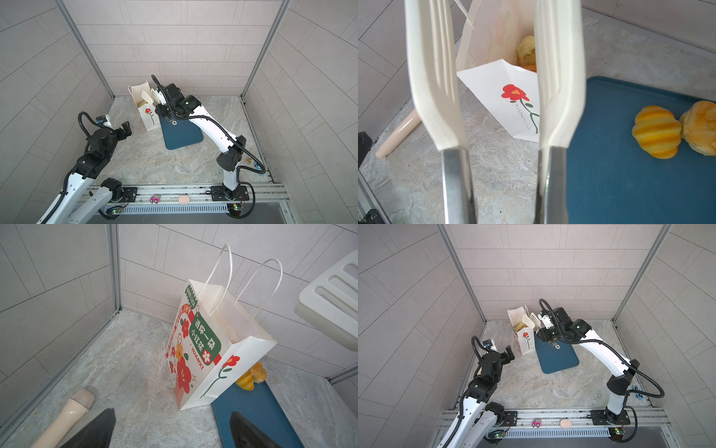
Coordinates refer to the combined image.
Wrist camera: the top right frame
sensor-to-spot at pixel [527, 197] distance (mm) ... 382
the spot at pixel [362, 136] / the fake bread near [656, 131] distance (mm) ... 426
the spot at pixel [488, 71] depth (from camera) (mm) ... 193
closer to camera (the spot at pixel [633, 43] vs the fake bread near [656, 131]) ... fake bread near [656, 131]
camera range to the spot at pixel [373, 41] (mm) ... 429
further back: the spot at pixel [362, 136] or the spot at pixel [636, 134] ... spot at pixel [636, 134]
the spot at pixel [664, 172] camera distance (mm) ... 371
